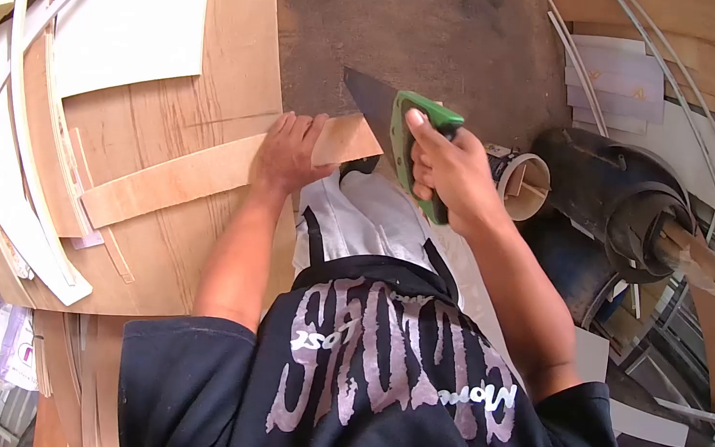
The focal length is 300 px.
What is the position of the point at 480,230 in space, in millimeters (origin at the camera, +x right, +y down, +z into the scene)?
(116, 8, 263)

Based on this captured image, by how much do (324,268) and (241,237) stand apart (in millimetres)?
161

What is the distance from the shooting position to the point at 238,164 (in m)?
0.487

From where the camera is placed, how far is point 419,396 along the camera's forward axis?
18.8 cm

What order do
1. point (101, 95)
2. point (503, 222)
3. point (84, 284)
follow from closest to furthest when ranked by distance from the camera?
point (503, 222) < point (101, 95) < point (84, 284)

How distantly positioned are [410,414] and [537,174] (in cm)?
127.1

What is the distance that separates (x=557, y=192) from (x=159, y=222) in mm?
1771

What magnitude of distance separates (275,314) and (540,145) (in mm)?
1767

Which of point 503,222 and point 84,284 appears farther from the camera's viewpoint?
point 84,284

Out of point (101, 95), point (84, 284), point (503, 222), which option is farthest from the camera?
point (84, 284)

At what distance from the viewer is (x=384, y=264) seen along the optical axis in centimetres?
49.2

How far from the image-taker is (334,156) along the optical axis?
518 mm

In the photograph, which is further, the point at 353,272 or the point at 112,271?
the point at 112,271

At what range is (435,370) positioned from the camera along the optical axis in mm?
261

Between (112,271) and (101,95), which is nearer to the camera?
(101,95)

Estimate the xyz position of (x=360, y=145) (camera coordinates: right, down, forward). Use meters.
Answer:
(0.006, -0.145, 0.541)

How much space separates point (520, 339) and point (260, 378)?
0.283 metres

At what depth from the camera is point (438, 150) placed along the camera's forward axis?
0.267m

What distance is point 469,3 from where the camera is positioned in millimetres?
1077

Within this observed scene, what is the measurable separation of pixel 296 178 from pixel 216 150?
0.519 ft

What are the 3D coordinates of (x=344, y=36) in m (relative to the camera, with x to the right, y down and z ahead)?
(-0.048, -0.773, 1.061)

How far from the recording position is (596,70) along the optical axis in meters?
1.128

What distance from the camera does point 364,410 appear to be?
0.193 metres
